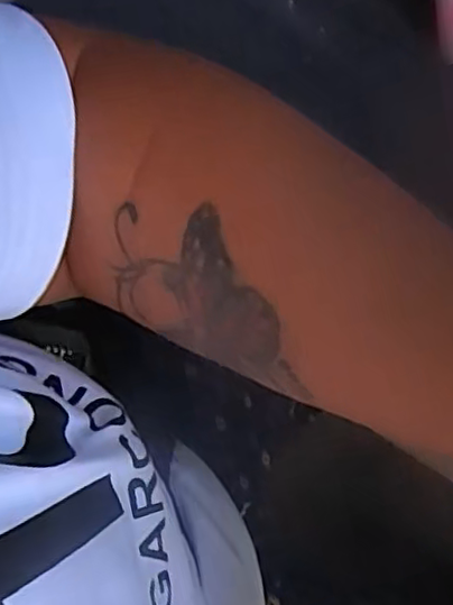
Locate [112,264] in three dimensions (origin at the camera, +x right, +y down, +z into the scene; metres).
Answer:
(-0.033, -0.009, 0.217)

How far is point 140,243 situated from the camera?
207 millimetres

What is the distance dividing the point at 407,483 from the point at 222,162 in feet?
2.736

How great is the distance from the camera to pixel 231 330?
20.3 cm

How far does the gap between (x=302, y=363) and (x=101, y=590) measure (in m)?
0.084

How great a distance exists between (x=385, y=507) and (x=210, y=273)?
84.2 centimetres

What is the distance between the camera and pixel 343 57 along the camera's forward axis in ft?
1.235

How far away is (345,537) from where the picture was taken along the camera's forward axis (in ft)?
3.138

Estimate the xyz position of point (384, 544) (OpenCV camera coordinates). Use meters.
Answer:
(0.235, 0.364, 0.943)

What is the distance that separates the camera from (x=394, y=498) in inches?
37.05

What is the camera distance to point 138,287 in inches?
8.57

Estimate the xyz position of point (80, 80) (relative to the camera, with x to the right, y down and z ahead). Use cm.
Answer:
(-3.9, -6.0, 21.3)

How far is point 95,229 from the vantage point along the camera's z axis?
212mm

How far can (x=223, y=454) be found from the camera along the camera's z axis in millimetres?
451

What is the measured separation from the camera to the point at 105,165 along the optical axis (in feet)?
0.673
